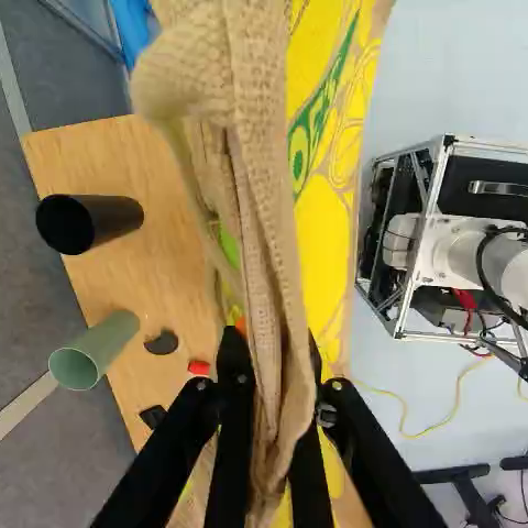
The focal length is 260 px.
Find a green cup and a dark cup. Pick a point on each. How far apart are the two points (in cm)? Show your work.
Green cup: at (77, 363), depth ≈ 49.0 cm
Dark cup: at (75, 222), depth ≈ 44.1 cm
Offset in the image plane ≈ 25.7 cm
Depth offset = 49.0 - 44.1 = 4.9 cm
Total distance = √(offset in the image plane² + depth offset²) = √(25.7² + 4.9²) = 26.2 cm
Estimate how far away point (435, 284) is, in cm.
71.9
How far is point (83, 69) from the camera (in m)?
0.762
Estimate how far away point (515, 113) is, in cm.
104.3
